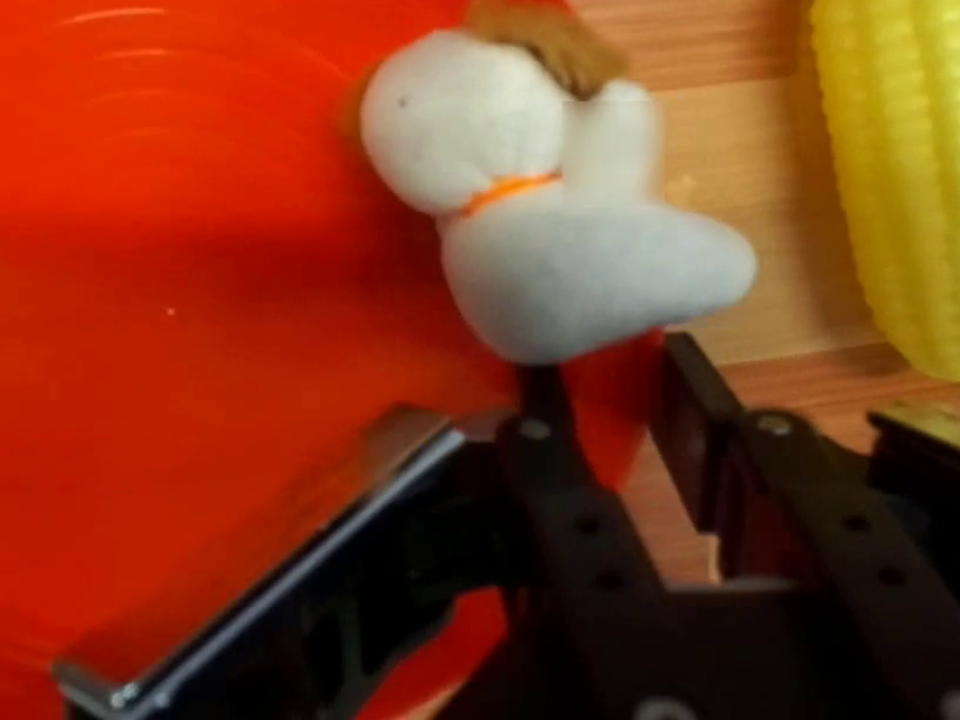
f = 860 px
- Pulling the yellow corn at (912, 12) to centre it in the picture: is the trailing edge its left or right side?
= right
- Suppose the wrist-camera picture is spun 180 degrees. Of the yellow corn at (912, 12) or the small soft toy at (510, 133), which ends up closer to the image's bottom?
= the yellow corn
- After spinning the image a full circle, would the yellow corn at (912, 12) lie right or left of centre?
= right
